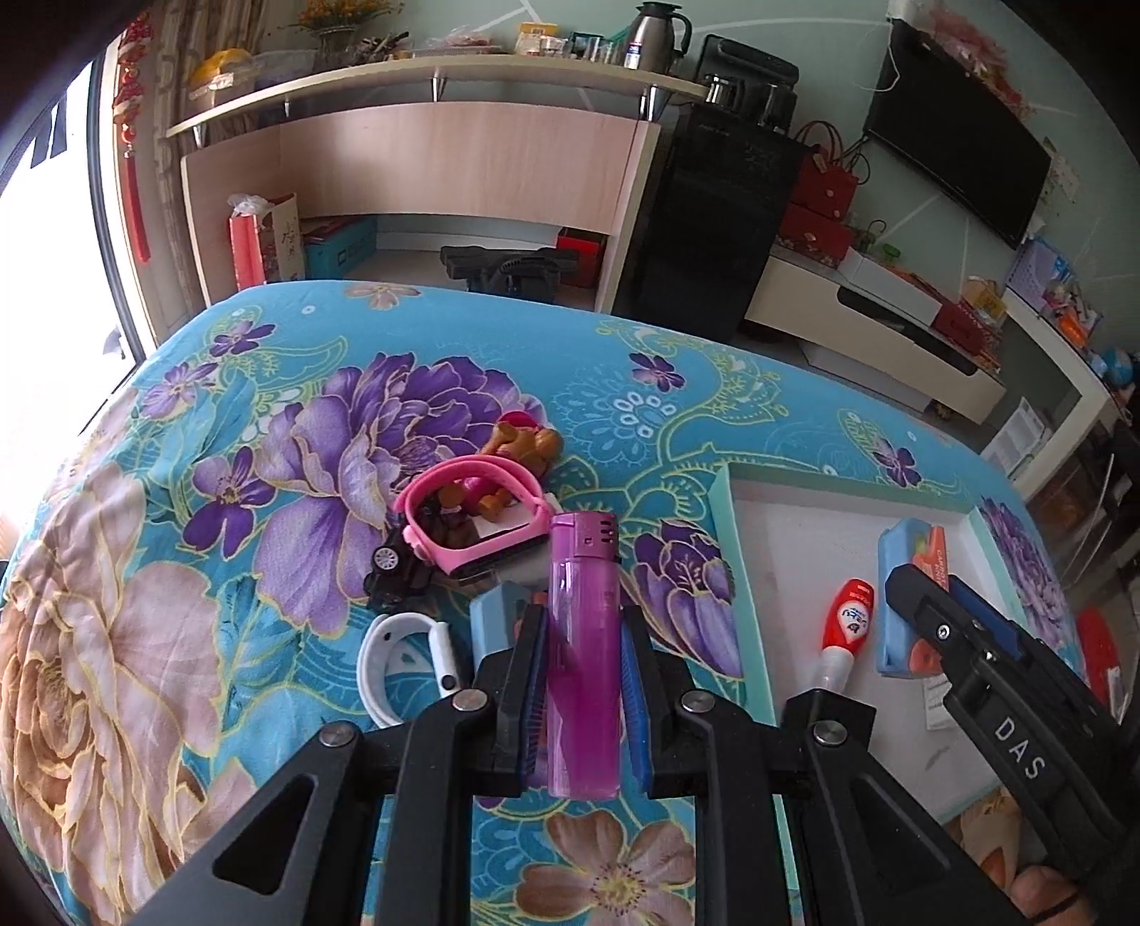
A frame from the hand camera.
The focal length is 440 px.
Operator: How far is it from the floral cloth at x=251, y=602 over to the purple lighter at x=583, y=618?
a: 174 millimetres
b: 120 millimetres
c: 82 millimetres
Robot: a: 174 millimetres
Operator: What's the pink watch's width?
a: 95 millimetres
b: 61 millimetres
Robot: b: 61 millimetres
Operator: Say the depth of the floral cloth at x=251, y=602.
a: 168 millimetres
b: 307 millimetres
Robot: a: 168 millimetres
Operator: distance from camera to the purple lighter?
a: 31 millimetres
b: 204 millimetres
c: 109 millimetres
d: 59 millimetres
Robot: c: 109 millimetres
